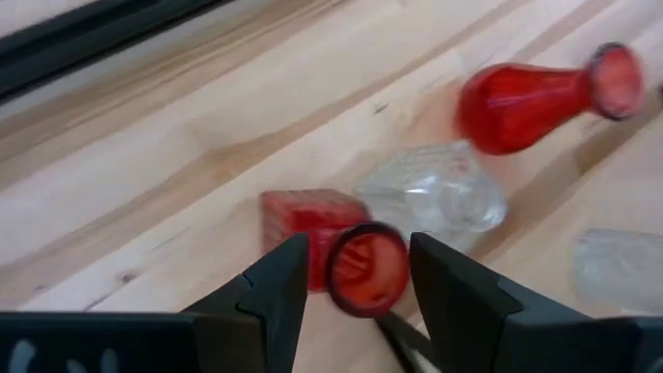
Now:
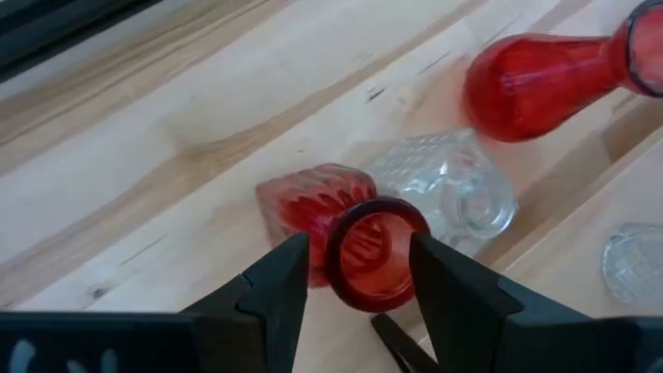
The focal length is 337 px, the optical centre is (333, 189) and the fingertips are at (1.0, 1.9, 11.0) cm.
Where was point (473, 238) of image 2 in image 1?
[469, 232]
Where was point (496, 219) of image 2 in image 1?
[488, 216]
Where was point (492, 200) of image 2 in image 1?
[484, 200]
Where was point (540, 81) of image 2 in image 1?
[521, 103]
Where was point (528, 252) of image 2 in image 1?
[511, 250]
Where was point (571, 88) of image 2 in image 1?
[546, 111]
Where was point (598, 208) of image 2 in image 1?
[569, 214]
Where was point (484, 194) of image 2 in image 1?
[477, 195]
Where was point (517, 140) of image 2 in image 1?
[502, 153]
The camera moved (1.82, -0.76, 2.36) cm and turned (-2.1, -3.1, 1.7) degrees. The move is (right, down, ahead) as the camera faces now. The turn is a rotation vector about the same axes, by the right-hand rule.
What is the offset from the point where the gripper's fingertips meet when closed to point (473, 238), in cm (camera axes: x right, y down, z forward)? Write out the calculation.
In image 1: (469, 232)
Lens distortion: small
With the camera's turn undone = (469, 232) rotated by (2.1, 3.1, -1.7) degrees = (491, 216)
Disparity in y = 216 − 238 = -22 px
Pixels from centre = 216 − 189 = 27 px
Depth = (focal length × move down − pixels from centre × move ahead) ÷ disparity = (337 × (-0.76) − 27 × 2.36) ÷ (-22) = (-256.12 − 63.72) ÷ (-22) = -319.84 ÷ (-22) = 14.5 cm
Right of the camera = (x − centre x) × depth ÷ focal length = (473 − 333) × 14.5 ÷ 337 = 6.0 cm
Down from the camera = (y − centre y) × depth ÷ focal length = (238 − 189) × 14.5 ÷ 337 = 2.1 cm
From the fingertips = (right, down, depth) − fingertips = (6.0, 2.1, 14.5) − (1.0, 1.9, 11.0) = (5.0, 0.2, 3.5) cm
Between the fingers? no
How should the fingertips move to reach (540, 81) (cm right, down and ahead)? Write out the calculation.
In image 1: (521, 103)
Lens distortion: small
With the camera's turn undone = (521, 103) rotated by (2.1, 3.1, -1.7) degrees = (545, 81)
Disparity in x = 545 − 540 = 5 px, too small to triangulate
Depth by eye ≈ 18.5 cm
Right of the camera ≈ 11.5 cm
Down from the camera ≈ -6.0 cm
From the fingertips = (right, down, depth) − fingertips = (11.5, -6.0, 18.5) − (1.0, 1.9, 11.0) = (10.5, -7.9, 7.5) cm
Between the fingers? no
